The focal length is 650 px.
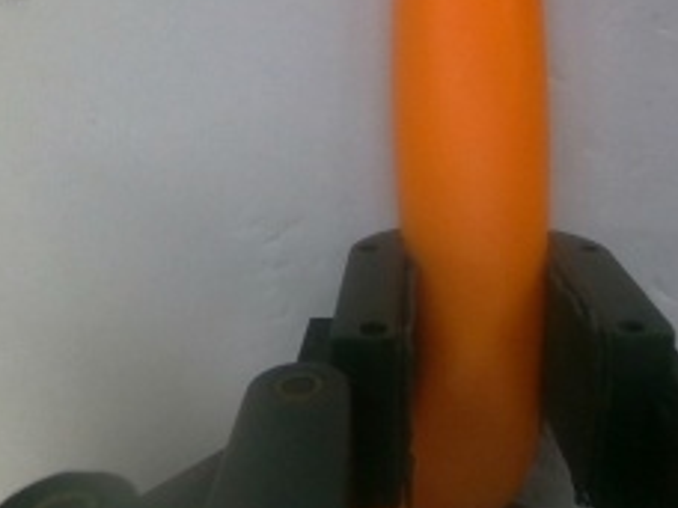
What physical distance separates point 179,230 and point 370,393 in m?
0.06

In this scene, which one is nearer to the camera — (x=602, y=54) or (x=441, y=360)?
(x=441, y=360)

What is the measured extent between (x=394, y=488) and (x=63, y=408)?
0.226 ft

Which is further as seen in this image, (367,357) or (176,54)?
(176,54)

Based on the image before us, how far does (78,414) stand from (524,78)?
0.09m

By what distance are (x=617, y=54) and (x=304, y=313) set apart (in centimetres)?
7.0

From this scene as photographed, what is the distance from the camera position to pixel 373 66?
0.11m

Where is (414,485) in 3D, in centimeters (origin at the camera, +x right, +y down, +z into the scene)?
(1.0, 3.0, 8.4)

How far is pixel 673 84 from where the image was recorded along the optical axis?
0.343 feet

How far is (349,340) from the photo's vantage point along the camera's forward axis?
0.225ft

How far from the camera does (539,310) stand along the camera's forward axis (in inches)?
3.25

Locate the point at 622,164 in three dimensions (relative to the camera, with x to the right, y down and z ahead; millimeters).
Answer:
(48, -15, 105)

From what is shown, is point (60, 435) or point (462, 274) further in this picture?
point (60, 435)

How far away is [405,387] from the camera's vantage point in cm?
7.0

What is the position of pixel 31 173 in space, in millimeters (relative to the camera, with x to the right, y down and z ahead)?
(-54, -14, 121)

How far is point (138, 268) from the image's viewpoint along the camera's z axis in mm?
116

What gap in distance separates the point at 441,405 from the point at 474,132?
3.6 centimetres

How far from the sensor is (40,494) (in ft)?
0.20

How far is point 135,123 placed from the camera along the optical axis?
0.389 feet

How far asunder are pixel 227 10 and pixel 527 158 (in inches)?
2.55

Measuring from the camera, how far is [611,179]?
10.5 centimetres
